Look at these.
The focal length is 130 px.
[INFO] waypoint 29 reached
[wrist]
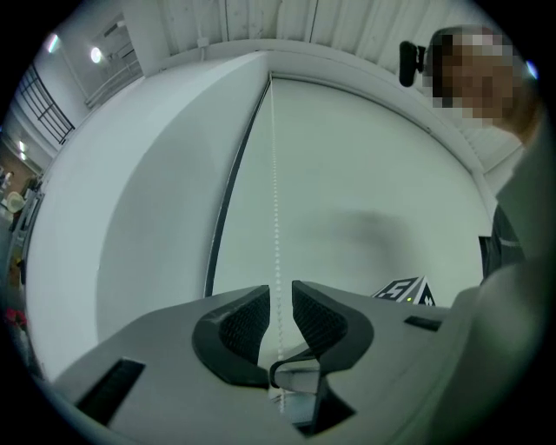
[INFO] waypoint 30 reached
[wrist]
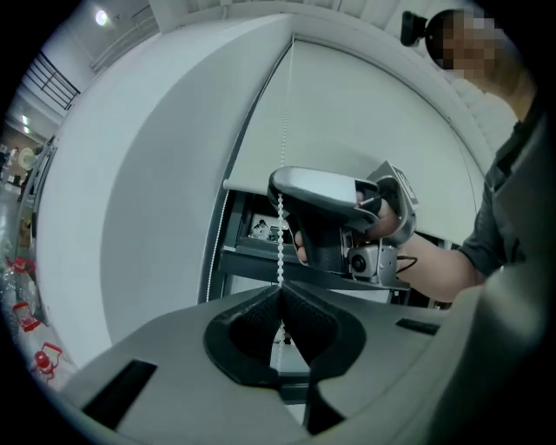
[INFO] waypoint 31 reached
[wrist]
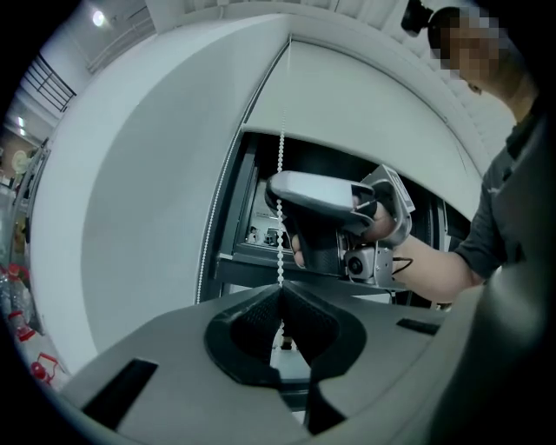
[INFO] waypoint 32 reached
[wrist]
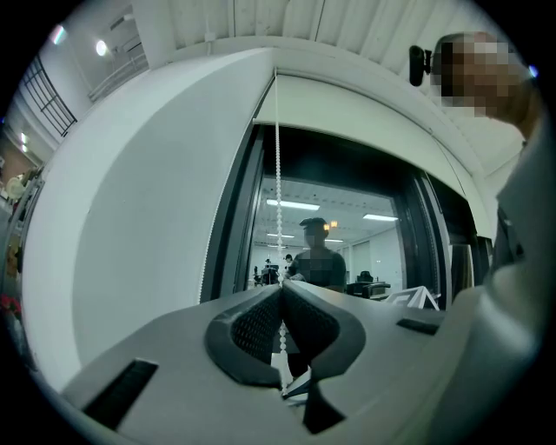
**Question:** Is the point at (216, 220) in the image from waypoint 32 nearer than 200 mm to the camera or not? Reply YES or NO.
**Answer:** NO

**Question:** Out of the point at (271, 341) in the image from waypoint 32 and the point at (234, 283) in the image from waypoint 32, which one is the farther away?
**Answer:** the point at (234, 283) in the image from waypoint 32

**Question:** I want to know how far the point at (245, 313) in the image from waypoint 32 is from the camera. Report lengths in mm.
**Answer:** 61 mm

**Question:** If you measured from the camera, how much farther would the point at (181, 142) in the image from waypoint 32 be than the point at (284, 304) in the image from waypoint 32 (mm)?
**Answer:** 53 mm

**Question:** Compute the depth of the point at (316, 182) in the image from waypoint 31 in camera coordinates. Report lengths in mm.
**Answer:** 107 mm

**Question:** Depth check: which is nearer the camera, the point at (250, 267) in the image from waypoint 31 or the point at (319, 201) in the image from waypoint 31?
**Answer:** the point at (319, 201) in the image from waypoint 31

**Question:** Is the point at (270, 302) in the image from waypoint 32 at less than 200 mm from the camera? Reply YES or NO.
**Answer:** YES

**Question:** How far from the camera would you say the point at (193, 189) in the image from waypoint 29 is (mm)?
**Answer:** 217 mm

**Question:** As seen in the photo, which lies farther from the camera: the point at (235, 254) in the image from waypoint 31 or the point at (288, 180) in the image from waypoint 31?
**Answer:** the point at (235, 254) in the image from waypoint 31

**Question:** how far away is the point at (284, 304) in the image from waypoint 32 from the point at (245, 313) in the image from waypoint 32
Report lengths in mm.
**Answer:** 46 mm

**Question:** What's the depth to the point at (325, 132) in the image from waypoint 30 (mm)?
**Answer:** 321 mm

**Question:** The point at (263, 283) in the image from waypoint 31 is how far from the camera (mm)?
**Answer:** 321 mm

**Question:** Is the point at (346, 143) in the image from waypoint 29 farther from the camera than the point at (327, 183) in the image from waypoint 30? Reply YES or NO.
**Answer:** YES

